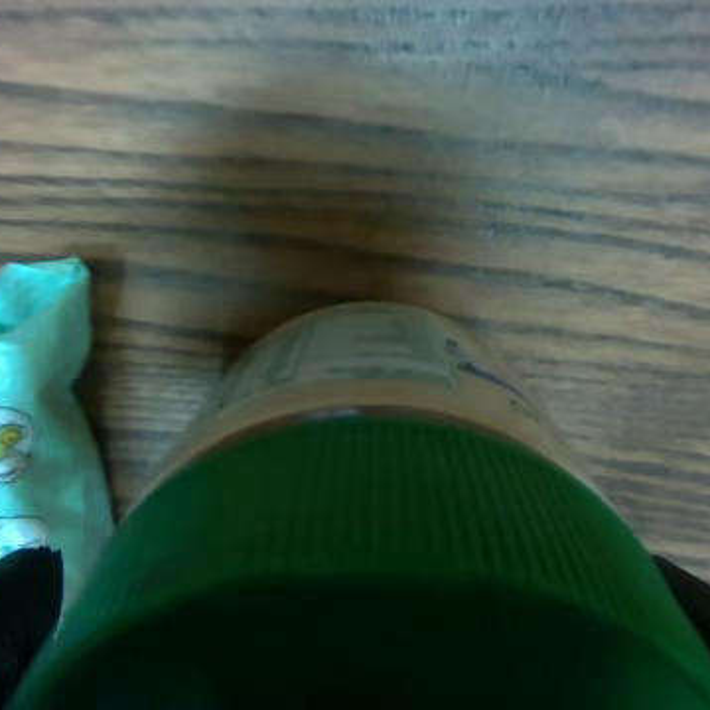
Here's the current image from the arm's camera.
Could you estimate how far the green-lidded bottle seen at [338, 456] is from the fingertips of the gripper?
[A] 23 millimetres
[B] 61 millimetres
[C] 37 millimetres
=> [C]
